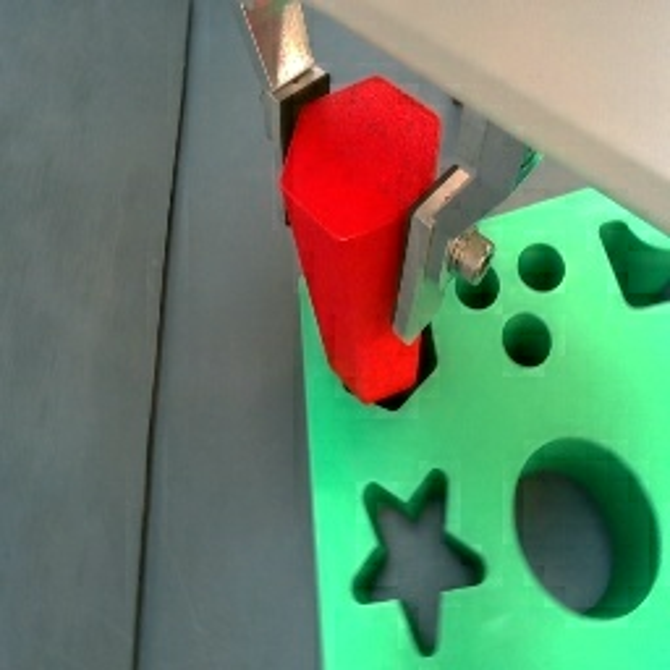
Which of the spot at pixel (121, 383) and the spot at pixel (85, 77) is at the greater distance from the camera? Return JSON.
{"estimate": "spot at pixel (85, 77)"}

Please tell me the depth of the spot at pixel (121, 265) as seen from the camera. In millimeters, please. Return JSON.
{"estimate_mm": 304}

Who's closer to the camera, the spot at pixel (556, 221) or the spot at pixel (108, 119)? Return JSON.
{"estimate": "spot at pixel (556, 221)"}

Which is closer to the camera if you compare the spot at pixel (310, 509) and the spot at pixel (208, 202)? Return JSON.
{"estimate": "spot at pixel (310, 509)"}

